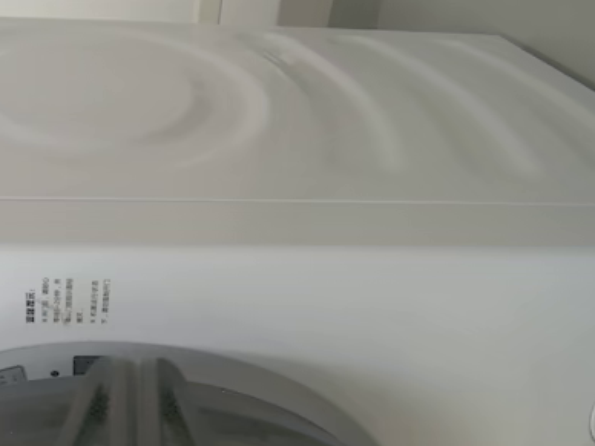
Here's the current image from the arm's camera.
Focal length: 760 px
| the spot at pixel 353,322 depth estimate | 449 mm. |
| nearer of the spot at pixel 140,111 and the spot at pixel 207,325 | The spot at pixel 207,325. |
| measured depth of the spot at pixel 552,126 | 646 mm. |
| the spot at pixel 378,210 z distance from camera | 481 mm. |
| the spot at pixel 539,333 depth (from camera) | 489 mm. |
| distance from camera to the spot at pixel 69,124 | 521 mm. |
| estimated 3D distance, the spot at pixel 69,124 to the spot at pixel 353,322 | 240 mm. |
